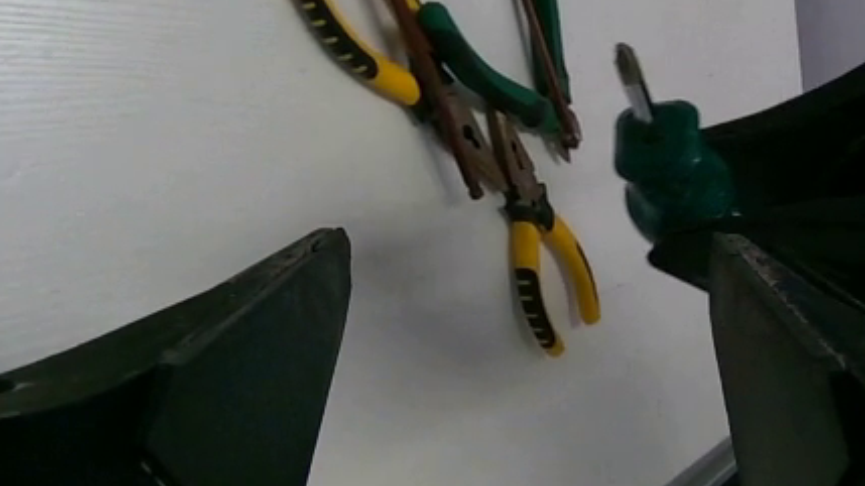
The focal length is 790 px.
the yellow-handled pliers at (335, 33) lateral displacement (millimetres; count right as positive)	-95
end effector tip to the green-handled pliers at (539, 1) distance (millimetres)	341
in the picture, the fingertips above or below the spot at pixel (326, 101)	below
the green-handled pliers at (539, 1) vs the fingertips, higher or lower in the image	higher
